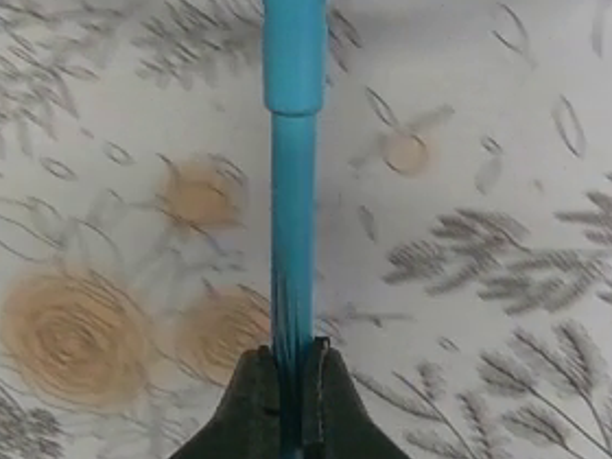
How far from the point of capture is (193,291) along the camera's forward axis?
209 millimetres

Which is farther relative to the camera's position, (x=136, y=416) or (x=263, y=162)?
(x=136, y=416)

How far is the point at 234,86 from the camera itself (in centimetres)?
18.7

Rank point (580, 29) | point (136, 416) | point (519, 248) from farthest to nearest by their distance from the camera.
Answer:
1. point (136, 416)
2. point (519, 248)
3. point (580, 29)

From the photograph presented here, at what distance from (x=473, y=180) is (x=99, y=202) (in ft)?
0.28

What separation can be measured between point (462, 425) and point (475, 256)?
4.6 cm

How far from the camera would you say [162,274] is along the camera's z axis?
20.8 centimetres

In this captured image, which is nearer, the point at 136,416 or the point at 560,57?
the point at 560,57

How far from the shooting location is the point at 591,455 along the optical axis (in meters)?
0.21

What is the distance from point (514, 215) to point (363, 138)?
3.7 cm

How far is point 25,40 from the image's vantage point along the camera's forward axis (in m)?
0.19

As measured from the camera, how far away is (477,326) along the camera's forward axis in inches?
7.94

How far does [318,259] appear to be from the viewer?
20.1 cm

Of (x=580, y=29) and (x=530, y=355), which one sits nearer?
(x=580, y=29)

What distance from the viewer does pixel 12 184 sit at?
0.668 ft

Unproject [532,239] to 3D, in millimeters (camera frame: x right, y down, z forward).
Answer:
(50, 2, 191)

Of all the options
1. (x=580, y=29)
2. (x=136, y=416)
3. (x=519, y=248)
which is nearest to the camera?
(x=580, y=29)

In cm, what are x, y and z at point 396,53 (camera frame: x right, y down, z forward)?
(1.9, -3.6, 17.9)

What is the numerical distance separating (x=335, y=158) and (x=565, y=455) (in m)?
0.10

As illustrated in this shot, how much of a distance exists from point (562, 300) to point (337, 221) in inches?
2.15

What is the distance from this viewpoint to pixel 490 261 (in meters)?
0.20

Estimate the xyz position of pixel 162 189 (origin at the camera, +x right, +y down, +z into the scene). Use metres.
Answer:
(-0.033, -0.009, 0.199)

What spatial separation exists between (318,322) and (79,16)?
0.09 meters
